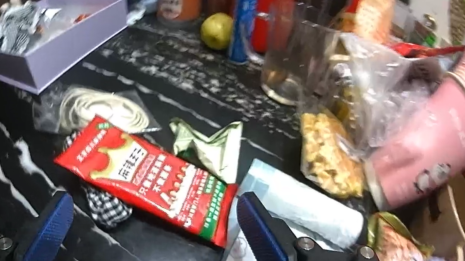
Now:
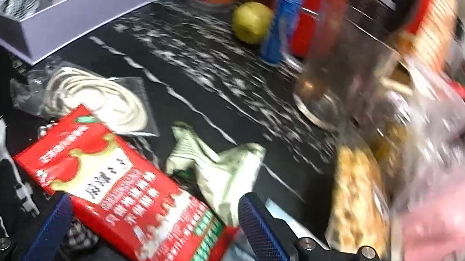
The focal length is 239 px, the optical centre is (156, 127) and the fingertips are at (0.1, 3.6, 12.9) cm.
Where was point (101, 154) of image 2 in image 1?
[122, 147]
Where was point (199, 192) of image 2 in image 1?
[201, 163]
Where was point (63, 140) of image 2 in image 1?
[90, 142]
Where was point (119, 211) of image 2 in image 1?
[146, 184]
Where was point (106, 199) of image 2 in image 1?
[135, 177]
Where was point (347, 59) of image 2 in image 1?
[300, 45]
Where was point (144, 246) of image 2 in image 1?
[171, 206]
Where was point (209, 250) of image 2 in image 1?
[219, 203]
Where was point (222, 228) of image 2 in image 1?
[224, 186]
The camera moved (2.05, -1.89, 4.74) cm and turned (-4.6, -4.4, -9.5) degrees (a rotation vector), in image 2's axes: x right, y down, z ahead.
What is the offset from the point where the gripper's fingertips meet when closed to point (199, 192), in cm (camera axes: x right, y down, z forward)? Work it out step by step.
Match in image 1: (201, 163)
Lens distortion: small
Corrected for the turn = (201, 163) rotated by (4.6, 4.4, 9.5) degrees = (215, 153)
Parallax in y = 153 - 192 = -39 px
Pixels from centre = 153 - 127 = 26 px
Depth = (focal length × move down - pixels from centre × move ahead) / parallax = (239 × (-1.89) - 26 × 4.74) / (-39) = (-451.71 - 123.24) / (-39) = -574.95 / (-39) = 14.7 cm
Right of the camera ≈ 2.8 cm
Down from the camera ≈ 4.2 cm
From the fingertips = (right, down, depth) - fingertips = (2.8, 4.2, 14.7) - (0.1, 3.6, 12.9) = (2.7, 0.6, 1.8) cm
Between the fingers? no
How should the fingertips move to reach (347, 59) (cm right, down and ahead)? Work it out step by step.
Match in image 1: (300, 45)
Lens distortion: too large to triangulate
Depth ≈ 13.9 cm
Right of the camera ≈ 15.3 cm
Down from the camera ≈ -5.5 cm
From the fingertips = (right, down, depth) - fingertips = (15.3, -5.5, 13.9) - (0.1, 3.6, 12.9) = (15.2, -9.1, 1.0) cm
Between the fingers? no
